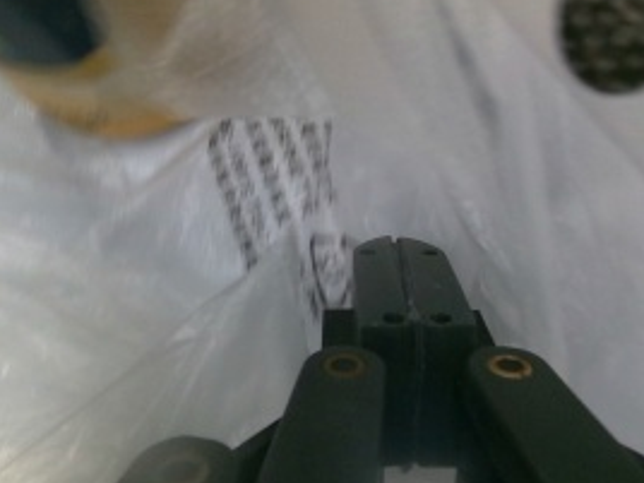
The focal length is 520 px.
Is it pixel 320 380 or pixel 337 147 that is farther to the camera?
pixel 337 147

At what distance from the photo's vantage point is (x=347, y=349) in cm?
7.3

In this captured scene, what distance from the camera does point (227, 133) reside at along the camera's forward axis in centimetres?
12.2

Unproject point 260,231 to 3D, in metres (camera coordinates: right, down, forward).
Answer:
(-0.014, -0.002, 0.126)

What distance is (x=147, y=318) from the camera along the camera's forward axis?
0.13m

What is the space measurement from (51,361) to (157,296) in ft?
0.09

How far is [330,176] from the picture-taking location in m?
0.12

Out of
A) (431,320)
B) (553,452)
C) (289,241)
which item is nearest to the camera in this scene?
(553,452)

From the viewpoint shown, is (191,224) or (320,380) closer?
(320,380)

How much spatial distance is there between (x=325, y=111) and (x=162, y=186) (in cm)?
4.3

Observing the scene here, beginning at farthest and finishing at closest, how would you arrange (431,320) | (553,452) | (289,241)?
(289,241), (431,320), (553,452)

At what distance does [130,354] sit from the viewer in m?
0.13

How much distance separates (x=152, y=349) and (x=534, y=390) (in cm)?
9.4

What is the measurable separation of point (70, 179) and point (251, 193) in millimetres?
44

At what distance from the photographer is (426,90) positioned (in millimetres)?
125

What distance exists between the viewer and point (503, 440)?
58mm

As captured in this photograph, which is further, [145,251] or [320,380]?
[145,251]

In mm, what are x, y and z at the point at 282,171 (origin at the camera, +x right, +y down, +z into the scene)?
(-9, -16, 125)

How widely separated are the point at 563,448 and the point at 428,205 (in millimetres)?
78

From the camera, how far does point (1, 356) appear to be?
12.6 centimetres

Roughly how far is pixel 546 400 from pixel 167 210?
96mm

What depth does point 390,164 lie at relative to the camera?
0.13m

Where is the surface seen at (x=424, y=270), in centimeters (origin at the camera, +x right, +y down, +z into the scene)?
(1.9, 0.5, 9.4)
